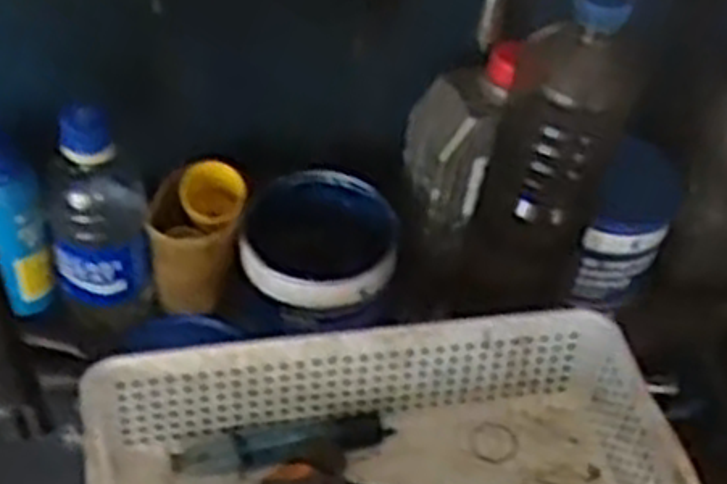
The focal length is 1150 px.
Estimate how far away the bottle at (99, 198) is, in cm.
72.8
